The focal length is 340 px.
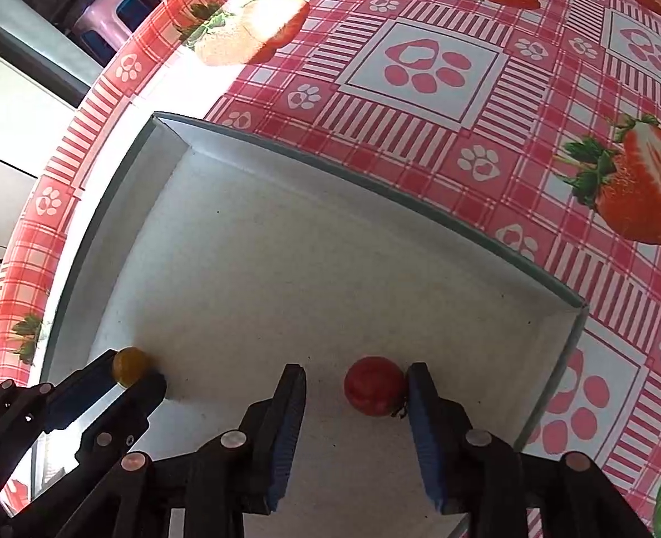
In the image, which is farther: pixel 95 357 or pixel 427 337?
pixel 95 357

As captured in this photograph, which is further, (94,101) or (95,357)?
(95,357)

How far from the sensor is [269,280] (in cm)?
14.8

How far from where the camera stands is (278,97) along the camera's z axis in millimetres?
175

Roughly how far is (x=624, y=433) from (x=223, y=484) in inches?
6.18

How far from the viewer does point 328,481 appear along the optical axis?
0.122 metres

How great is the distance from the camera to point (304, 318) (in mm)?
140

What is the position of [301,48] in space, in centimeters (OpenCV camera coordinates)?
(-2.0, -13.8, 18.1)

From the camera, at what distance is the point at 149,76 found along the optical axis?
174mm

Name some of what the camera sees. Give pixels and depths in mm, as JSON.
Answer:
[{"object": "red checked cloth", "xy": [474, 48], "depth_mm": 152}, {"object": "tray", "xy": [363, 176], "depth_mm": 114}, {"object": "red fruit", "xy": [376, 386], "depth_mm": 113}]

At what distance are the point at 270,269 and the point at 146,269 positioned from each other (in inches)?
3.09

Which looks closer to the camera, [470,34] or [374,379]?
[374,379]

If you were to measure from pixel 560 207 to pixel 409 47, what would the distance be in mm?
120

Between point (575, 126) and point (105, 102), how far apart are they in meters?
0.263

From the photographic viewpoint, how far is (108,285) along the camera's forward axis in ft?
0.566

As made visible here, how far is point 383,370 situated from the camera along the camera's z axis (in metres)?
0.115

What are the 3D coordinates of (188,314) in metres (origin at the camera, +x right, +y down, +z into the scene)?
(-0.069, 0.021, 0.156)

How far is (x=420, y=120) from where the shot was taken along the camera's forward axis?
5.90 inches
